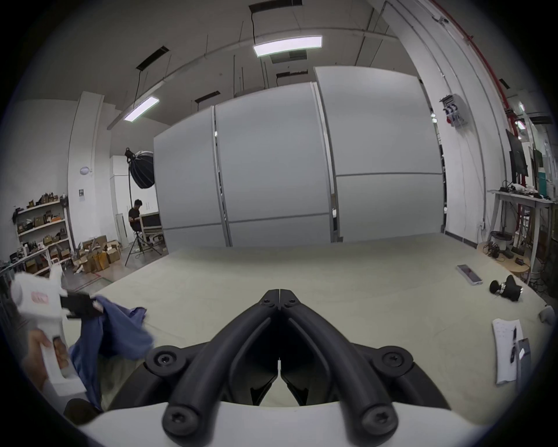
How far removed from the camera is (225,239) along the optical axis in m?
1.604

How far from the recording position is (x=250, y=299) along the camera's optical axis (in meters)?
0.530

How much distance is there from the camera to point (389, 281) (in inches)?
19.44

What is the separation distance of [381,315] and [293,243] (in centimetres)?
114.6

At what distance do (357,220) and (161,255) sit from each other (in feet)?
10.952

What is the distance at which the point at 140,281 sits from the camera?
2.165 ft

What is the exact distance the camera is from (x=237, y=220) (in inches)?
60.80

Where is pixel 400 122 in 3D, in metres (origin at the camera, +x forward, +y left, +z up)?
(1.060, -1.121, 0.932)

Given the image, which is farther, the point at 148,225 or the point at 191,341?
the point at 148,225

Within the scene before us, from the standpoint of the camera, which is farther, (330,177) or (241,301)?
(330,177)

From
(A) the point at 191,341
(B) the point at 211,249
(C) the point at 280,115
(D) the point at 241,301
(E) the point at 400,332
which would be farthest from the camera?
(C) the point at 280,115

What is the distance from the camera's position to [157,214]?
318.2cm

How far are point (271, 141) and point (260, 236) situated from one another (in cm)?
86.8

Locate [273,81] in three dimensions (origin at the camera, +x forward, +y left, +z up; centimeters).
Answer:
(516.9, 20.3, 583.4)

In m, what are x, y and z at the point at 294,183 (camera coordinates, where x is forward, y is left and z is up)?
(1.382, -0.134, 0.348)

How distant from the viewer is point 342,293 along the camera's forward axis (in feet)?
1.630

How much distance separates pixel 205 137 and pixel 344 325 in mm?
1818

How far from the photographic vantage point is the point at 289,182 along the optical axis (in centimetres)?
139.0

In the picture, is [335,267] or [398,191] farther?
[398,191]

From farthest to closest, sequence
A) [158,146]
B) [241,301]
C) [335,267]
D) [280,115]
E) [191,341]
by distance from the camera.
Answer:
[158,146], [280,115], [335,267], [241,301], [191,341]

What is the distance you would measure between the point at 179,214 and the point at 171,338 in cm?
162.4

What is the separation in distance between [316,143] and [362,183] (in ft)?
1.697

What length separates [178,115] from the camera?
6.056 m
